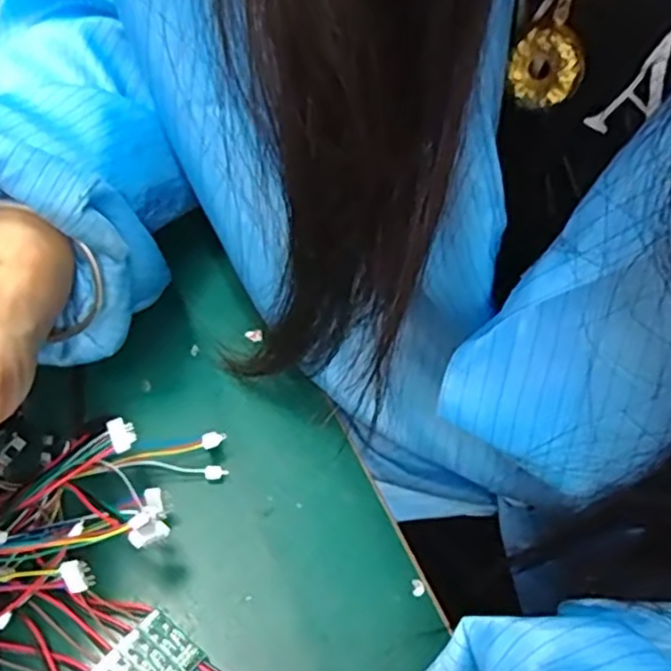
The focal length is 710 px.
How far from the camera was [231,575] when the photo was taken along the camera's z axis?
26.3 centimetres

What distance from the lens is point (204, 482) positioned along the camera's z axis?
283 millimetres

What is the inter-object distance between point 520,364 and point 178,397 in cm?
16.0

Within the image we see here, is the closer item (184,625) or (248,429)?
(184,625)

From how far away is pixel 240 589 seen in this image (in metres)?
0.260

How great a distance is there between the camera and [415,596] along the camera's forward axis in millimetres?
261

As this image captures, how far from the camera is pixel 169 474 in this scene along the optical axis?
282mm

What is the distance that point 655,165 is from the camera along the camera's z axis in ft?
0.516

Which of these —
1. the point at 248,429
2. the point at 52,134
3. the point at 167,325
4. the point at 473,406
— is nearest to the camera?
the point at 473,406

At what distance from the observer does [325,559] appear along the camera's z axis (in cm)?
26.8

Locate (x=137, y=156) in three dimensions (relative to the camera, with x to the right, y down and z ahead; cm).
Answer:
(-8.4, -7.5, 29.8)

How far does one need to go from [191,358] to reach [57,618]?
0.127 meters

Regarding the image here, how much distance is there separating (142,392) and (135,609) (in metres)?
0.098

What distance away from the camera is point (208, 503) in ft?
0.915

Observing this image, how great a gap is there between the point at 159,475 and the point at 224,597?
0.056 m

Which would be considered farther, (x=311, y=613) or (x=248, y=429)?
(x=248, y=429)

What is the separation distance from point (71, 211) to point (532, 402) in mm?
161

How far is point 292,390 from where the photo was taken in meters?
0.316

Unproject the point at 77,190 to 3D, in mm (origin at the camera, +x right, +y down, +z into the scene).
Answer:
(-89, -50, 242)

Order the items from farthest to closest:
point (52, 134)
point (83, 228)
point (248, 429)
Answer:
point (248, 429), point (52, 134), point (83, 228)

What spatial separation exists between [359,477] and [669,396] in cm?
13.3

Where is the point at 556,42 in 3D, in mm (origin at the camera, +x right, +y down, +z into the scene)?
(50, -66, 175)

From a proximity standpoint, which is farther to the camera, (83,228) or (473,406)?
(83,228)
